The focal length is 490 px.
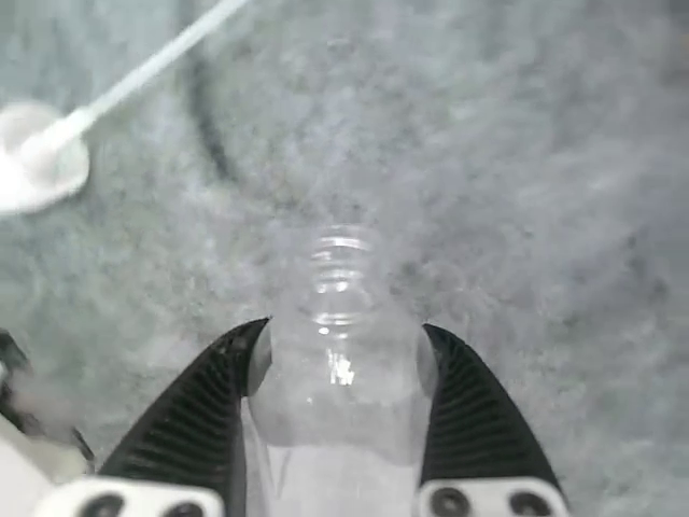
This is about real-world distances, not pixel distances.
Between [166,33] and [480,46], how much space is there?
7.2 cm

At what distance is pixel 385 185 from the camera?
0.420 ft

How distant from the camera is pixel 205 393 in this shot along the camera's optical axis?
0.336ft

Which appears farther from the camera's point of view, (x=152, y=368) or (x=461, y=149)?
(x=152, y=368)

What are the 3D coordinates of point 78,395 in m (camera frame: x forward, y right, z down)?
(0.185, -0.098, 0.053)

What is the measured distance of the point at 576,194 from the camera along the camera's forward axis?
124 millimetres

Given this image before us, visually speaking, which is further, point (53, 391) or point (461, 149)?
point (53, 391)

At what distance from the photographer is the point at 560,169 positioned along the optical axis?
4.77 inches

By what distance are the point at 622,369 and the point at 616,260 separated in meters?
0.041

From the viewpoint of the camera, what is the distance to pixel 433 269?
0.458ft

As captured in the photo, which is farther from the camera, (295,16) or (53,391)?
(53,391)

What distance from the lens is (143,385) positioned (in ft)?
0.582

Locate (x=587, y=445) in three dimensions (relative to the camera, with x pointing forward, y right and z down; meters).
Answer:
(0.169, 0.085, 0.065)

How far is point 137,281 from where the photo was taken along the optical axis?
154 mm

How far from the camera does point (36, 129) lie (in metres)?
0.129

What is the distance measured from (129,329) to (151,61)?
0.290 feet

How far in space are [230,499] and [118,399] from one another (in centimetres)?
12.2
